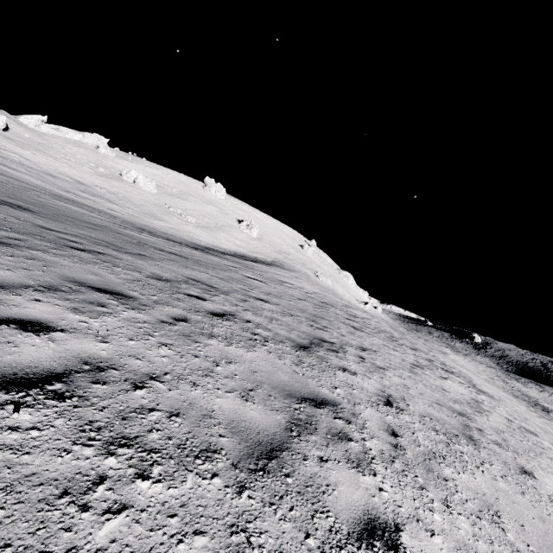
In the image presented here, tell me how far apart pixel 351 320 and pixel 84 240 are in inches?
515

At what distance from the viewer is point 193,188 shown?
2953 inches

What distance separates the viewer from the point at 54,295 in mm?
4051

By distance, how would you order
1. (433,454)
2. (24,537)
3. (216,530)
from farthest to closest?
(433,454) → (216,530) → (24,537)

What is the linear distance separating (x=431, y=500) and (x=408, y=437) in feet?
4.59

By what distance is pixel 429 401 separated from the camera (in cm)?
741

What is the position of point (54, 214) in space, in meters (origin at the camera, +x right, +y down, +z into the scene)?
(-9.48, -2.63, 11.78)

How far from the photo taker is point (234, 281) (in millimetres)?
12320

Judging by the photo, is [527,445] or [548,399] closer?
[527,445]

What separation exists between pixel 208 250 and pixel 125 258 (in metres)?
20.4

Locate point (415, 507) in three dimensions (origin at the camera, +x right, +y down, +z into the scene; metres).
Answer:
(1.50, 2.50, 2.99)

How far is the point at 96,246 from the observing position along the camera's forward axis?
8.37 meters

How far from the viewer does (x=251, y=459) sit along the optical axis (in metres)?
2.60

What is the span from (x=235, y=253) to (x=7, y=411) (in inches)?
1642

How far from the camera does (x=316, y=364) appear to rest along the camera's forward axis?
237 inches

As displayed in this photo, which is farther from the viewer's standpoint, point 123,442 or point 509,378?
point 509,378

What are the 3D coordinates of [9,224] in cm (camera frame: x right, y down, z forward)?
(-678, -133, 704)

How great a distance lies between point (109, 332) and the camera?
3.61m

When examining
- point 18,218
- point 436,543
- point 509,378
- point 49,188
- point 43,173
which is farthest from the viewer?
point 509,378

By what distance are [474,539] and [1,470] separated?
4.33 m

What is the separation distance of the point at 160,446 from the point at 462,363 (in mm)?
61198

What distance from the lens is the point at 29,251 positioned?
541cm

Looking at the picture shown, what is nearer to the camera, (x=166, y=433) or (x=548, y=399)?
(x=166, y=433)
